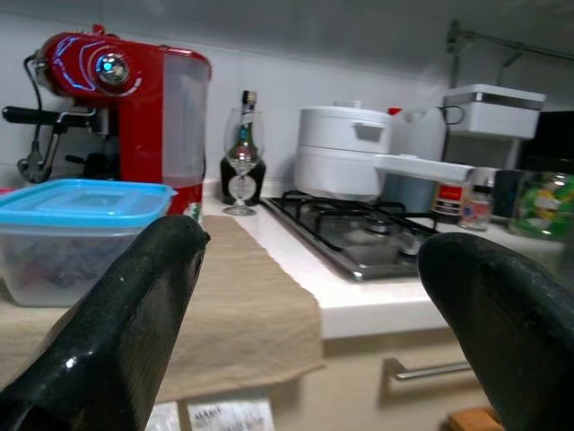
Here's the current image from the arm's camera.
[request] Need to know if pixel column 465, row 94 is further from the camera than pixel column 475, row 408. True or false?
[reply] true
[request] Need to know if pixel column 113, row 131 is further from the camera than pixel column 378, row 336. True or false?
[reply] true
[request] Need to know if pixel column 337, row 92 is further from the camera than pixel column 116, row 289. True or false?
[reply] true
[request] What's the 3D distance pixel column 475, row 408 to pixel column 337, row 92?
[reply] 0.709 m
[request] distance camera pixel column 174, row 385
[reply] 0.293 m
